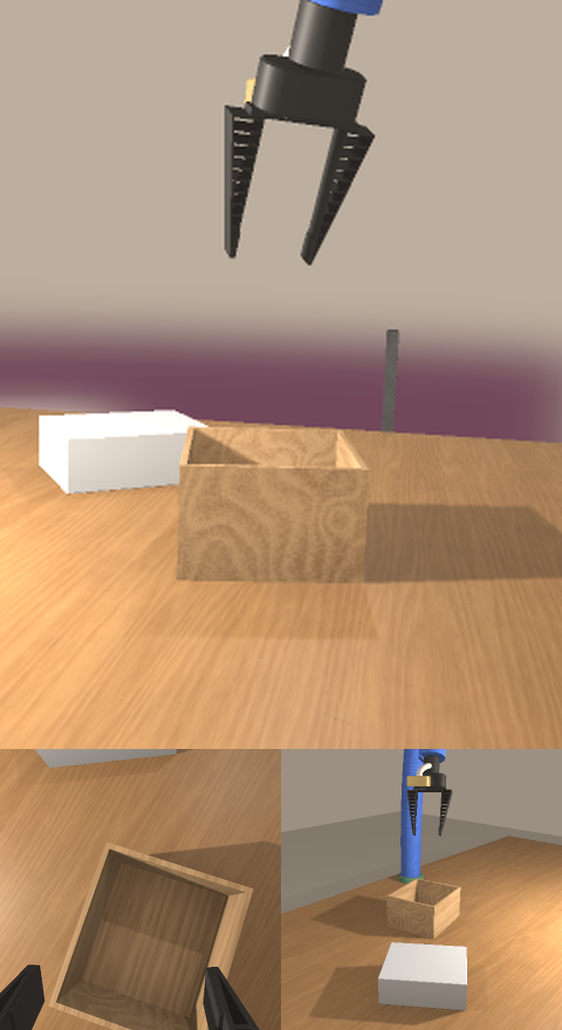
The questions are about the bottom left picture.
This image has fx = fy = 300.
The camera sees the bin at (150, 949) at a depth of 35.9 cm.
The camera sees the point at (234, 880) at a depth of 36.0 cm.
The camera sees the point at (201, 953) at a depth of 35.4 cm.
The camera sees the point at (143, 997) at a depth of 35.6 cm.
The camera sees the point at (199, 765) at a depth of 37.2 cm.
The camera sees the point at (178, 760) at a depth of 37.4 cm.
